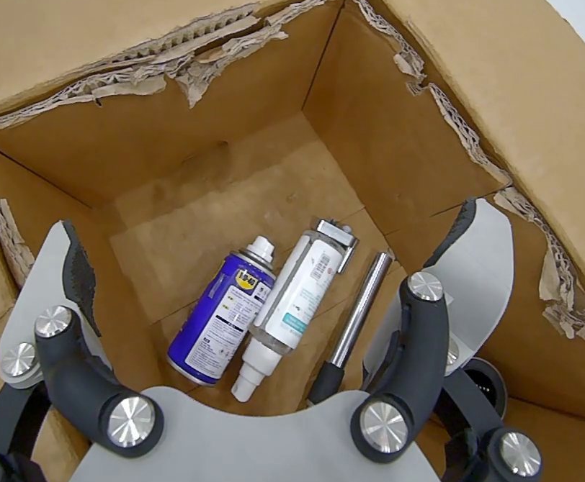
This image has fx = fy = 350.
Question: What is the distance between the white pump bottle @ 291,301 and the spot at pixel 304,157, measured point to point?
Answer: approximately 136 millimetres

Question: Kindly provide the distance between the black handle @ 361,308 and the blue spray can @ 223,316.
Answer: approximately 118 millimetres

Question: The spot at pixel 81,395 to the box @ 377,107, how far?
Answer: approximately 235 millimetres

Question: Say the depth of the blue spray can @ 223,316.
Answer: approximately 257 millimetres

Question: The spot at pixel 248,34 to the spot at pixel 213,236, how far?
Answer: approximately 172 millimetres

